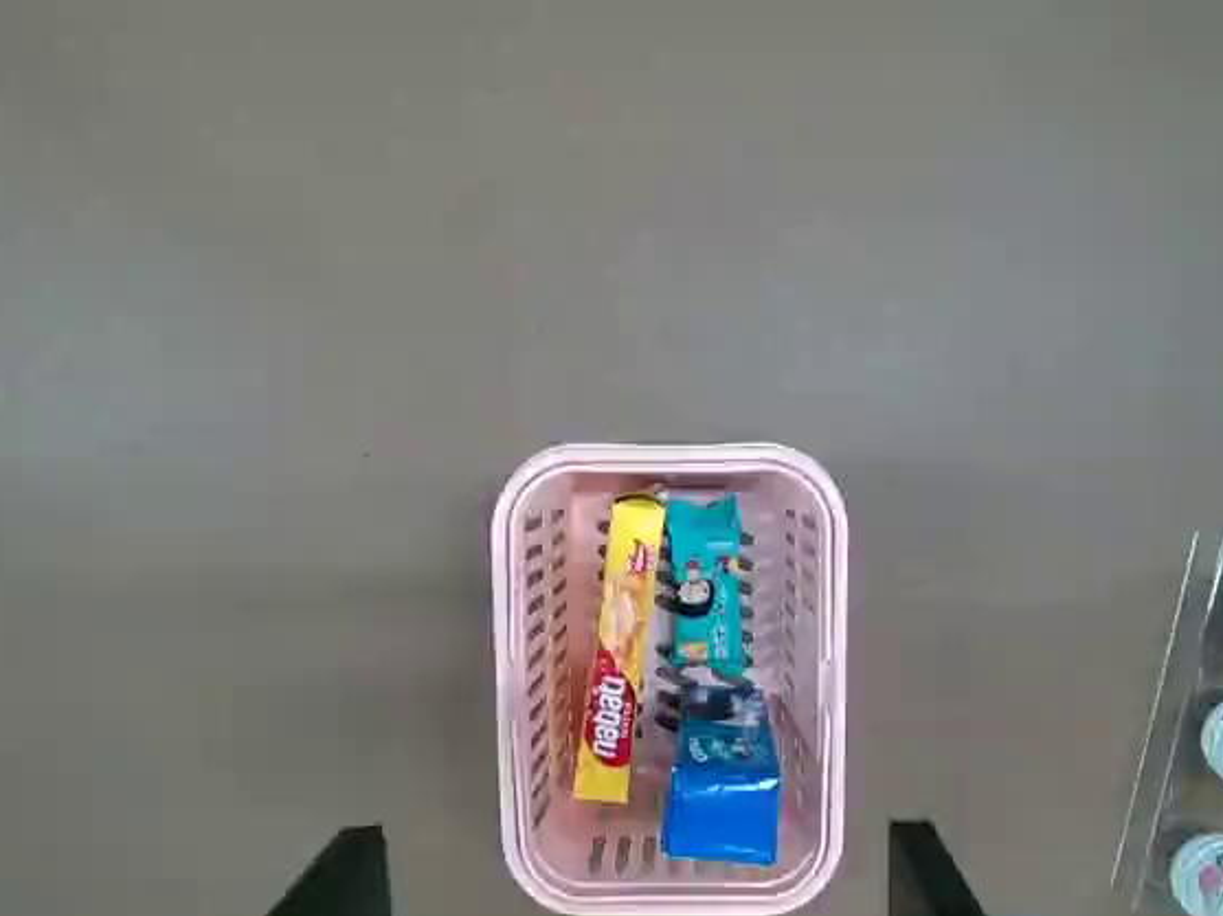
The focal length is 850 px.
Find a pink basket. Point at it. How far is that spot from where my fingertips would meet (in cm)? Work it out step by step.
Where the fingertips would meet: at (645, 828), depth ≈ 15.6 cm
Pink basket: at (536, 662), depth ≈ 52.9 cm
Forward = object depth - fingertip depth = 52.9 - 15.6 = 37.3 cm
Right of the fingertips ≈ -8.8 cm
Down from the fingertips ≈ 2.7 cm
Straight-line distance = √(forward² + right² + down²) = √(37.3² + (-8.8)² + 2.7²) = 38.4 cm
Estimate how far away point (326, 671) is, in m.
0.639
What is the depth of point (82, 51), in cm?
59.4
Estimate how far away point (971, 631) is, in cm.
63.5
